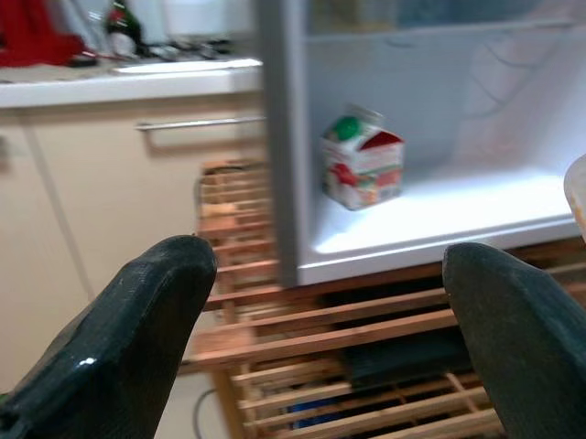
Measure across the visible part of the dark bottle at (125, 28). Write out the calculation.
Physical size ≈ 8.8 cm
Edges: (107, 34), (139, 24)
Size in the image = sqrt((139 - 107)^2 + (34 - 24)^2) = 34 px
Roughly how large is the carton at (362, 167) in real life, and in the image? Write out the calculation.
Physical size ≈ 11.2 cm
Edges: (362, 108), (362, 207)
Size in the image = 207 - 108 = 99 px
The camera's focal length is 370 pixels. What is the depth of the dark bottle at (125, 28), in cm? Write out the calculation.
Distance = focal length * physical size / size in the image = 370 * 8.8 / 34 = 95.8 cm
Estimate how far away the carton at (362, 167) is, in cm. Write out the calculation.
Distance = focal length * physical size / size in the image = 370 * 11.2 / 99 = 41.9 cm
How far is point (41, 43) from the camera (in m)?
0.869
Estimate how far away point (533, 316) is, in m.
0.066
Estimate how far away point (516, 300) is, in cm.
7.1
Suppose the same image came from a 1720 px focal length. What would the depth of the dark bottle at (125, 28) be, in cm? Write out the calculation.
Distance = focal length * physical size / size in the image = 1720 * 8.8 / 34 = 445.2 cm
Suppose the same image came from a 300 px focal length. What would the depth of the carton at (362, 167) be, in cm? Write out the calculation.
Distance = focal length * physical size / size in the image = 300 * 11.2 / 99 = 33.9 cm
